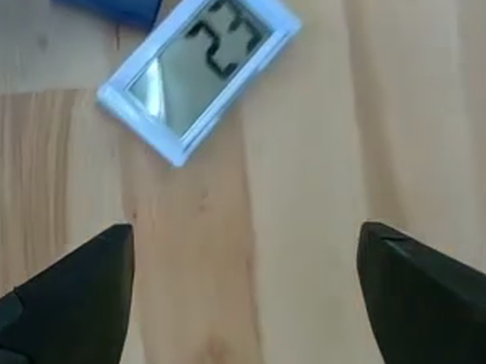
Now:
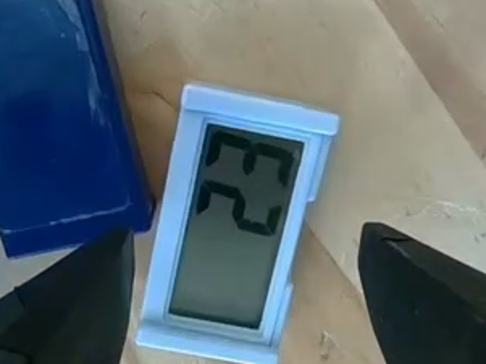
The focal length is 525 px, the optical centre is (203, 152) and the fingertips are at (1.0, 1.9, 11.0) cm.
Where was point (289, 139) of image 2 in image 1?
[265, 26]
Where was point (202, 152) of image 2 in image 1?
[210, 1]
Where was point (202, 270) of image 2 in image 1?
[167, 76]
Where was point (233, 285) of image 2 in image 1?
[179, 97]
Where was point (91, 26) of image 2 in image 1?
out of view
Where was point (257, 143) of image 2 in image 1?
[245, 16]
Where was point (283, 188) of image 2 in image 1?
[246, 53]
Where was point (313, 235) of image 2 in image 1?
[242, 106]
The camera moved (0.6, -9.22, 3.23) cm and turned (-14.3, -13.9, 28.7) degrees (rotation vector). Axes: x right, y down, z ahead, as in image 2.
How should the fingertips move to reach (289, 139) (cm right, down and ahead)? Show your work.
Same point in image 1: (265, 26)
Lens distortion: small
Without the rotation = (265, 26) rotated by (14.3, 13.9, -28.7) degrees = (293, -181)
Parallax in y = -181 - 139 = -320 px
Pixels from centre = -181 - 152 = -333 px
Depth = (focal length * move down - pixels from centre * move ahead) / parallax = (525 * (-9.22) - (-333) * 3.23) / (-320) = (-4840.5 - (-1075.59)) / (-320) = -3764.91 / (-320) = 11.8 cm
Right of the camera = (x - centre x) * depth / focal length = (289 - 203) * 11.8 / 525 = 1.9 cm
Down from the camera = (y - centre y) * depth / focal length = (139 - 152) * 11.8 / 525 = -0.3 cm
Offset = (right, down, depth) - fingertips = (1.9, -0.3, 11.8) - (1.0, 1.9, 11.0) = (0.9, -2.2, 0.8) cm
Between the fingers? no
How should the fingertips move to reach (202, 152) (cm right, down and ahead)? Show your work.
Same point in image 1: (210, 1)
Lens distortion: small
Without the rotation = (210, 1) rotated by (14.3, 13.9, -28.7) degrees = (224, -169)
Parallax in y = -169 - 152 = -321 px
Pixels from centre = -169 - 152 = -321 px
Depth = (focal length * move down - pixels from centre * move ahead) / parallax = (525 * (-9.22) - (-321) * 3.23) / (-321) = (-4840.5 - (-1036.83)) / (-321) = -3803.67 / (-321) = 11.8 cm
Right of the camera = (x - centre x) * depth / focal length = (202 - 203) * 11.8 / 525 = 0.0 cm
Down from the camera = (y - centre y) * depth / focal length = (152 - 152) * 11.8 / 525 = 0.0 cm
Offset = (right, down, depth) - fingertips = (0.0, 0.0, 11.8) - (1.0, 1.9, 11.0) = (-1.0, -1.9, 0.8) cm
Between the fingers? maybe
